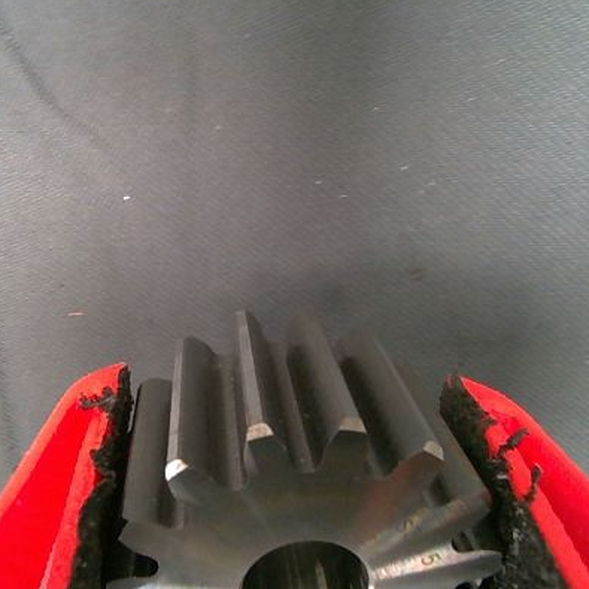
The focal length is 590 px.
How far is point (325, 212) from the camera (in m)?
0.121
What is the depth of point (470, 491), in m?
0.069
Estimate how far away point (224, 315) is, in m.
0.129
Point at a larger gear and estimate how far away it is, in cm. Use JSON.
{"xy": [294, 476], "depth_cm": 6.6}
